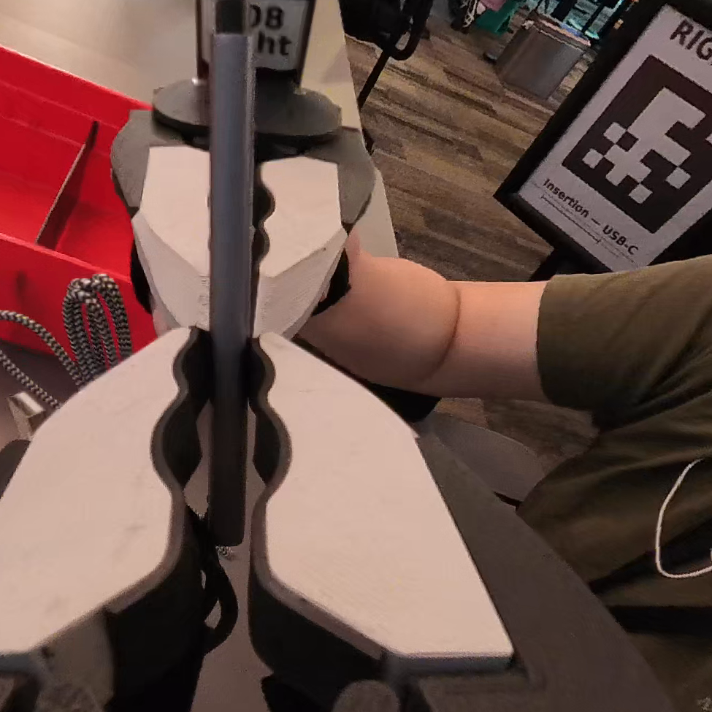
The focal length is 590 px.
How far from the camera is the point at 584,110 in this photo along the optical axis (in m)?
0.855

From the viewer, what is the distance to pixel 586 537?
0.460m

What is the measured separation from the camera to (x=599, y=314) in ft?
1.514

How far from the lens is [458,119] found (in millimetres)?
3433

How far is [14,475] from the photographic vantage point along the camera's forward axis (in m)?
0.077

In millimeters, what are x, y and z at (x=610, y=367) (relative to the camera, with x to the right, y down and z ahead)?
(169, 11, 460)

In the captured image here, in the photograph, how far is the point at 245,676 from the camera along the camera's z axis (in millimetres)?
324

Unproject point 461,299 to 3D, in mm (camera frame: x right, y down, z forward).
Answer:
(76, -42, 498)

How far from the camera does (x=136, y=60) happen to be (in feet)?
2.480

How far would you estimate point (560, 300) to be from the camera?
47.3 cm

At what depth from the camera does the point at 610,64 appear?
32.33 inches

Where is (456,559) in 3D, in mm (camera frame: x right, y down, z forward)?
(11, 26, 78)
